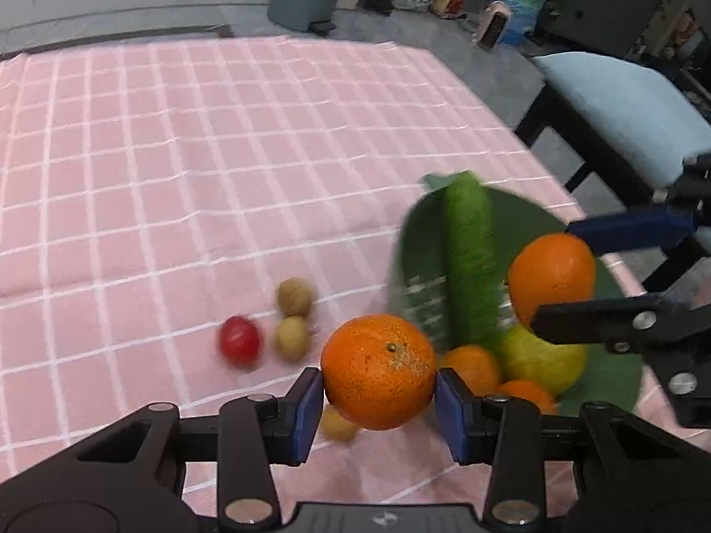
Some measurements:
Which of the red tomato at pixel [237, 344] or the speckled orange at pixel [376, 360] would a ball rolled straight from the camera at constant speed take longer to hit, if aimed at each in turn? The red tomato
Suppose you skip the small yellow fruit at pixel [291, 341] except when it is farther from the camera than the speckled orange at pixel [376, 360]. Do you skip the small yellow fruit at pixel [291, 341]? No
